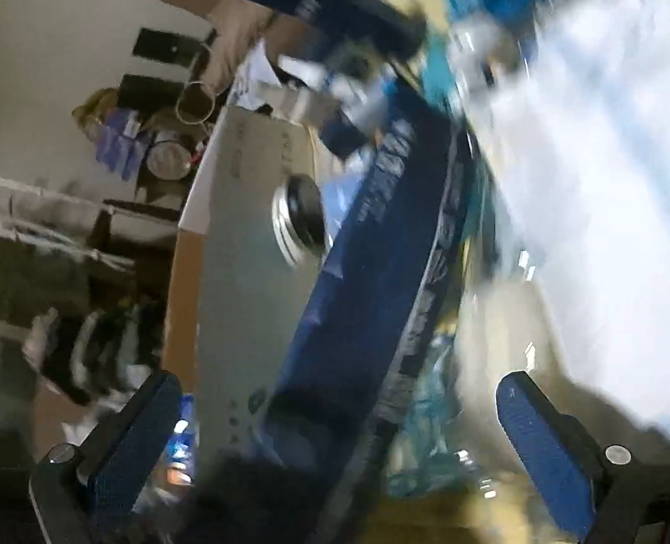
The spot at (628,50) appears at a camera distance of 8.0 centimeters.
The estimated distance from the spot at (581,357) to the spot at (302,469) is 10.5 centimeters.
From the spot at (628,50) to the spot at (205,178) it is 48.8 centimeters.
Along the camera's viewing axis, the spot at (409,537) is 19.0 centimeters out.
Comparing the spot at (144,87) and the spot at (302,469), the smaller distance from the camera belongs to the spot at (302,469).
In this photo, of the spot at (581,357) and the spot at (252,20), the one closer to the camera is the spot at (581,357).
